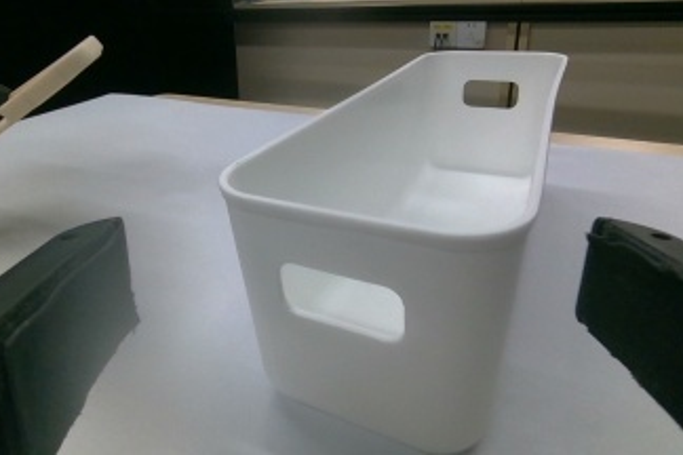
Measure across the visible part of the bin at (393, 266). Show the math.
Physical size ~ 8.9 cm
Edges: (219, 188), (521, 259)
Apparent size = sqrt((521 - 219)**2 + (259 - 188)**2) = 310 px
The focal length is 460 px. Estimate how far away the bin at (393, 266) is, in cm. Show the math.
Depth = focal length * physical size / apparent size = 460 * 8.9 / 310 = 13.2 cm
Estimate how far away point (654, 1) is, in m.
0.915
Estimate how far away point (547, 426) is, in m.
0.175
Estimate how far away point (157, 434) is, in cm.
17.6
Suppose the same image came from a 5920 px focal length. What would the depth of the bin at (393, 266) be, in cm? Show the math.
Depth = focal length * physical size / apparent size = 5920 * 8.9 / 310 = 170.0 cm
